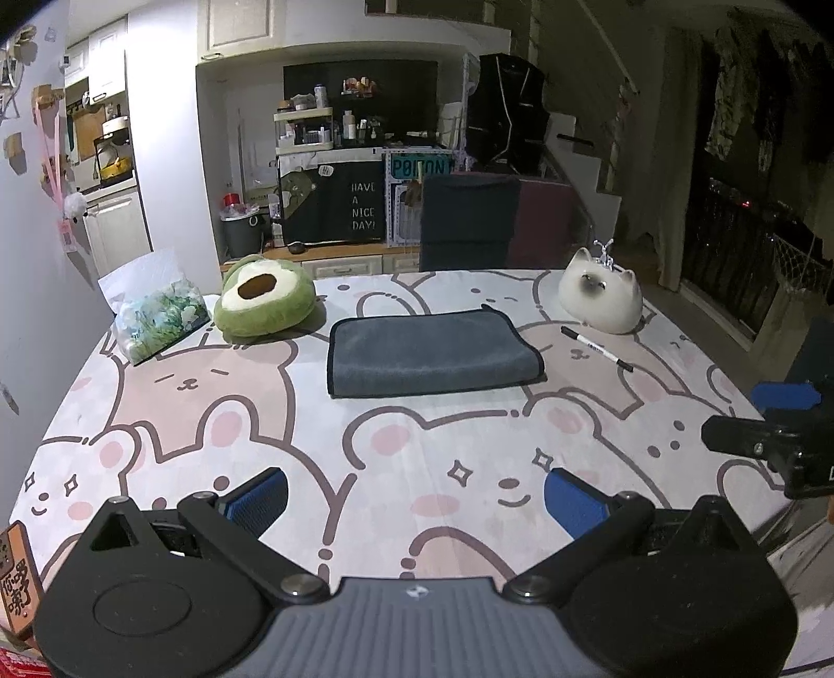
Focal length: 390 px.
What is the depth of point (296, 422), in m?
0.467
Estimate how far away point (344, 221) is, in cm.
212.2
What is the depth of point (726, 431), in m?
0.146
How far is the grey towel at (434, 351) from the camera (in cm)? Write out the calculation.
True size ≈ 29.9 cm
Edge pixels: (327, 362), (528, 343)
Size in the image = √((528 − 327)² + (362 − 343)²) = 202 px
Distance from the camera = focal length × true size / size in the image = 390 × 29.9 / 202 = 57.7 cm
